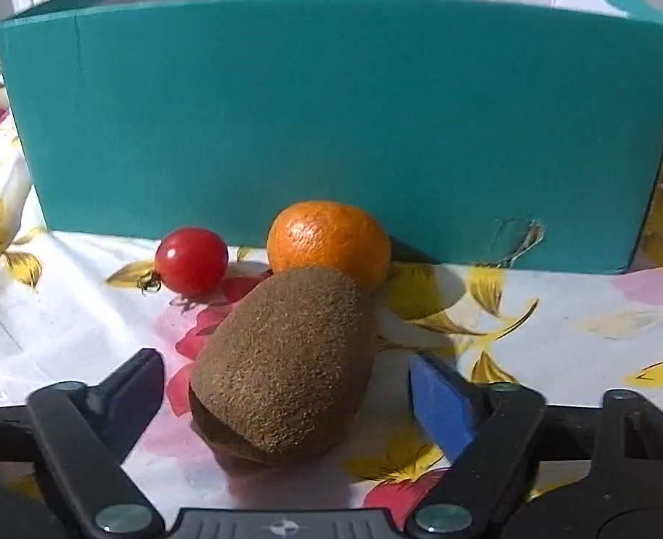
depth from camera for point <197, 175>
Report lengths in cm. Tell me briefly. Point <197, 175> appears at a camera distance of 21.3 cm.
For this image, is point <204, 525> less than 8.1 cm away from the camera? Yes.
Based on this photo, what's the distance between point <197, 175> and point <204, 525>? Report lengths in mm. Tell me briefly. Straight-line distance, point <197, 175> to point <204, 525>: 175 mm.
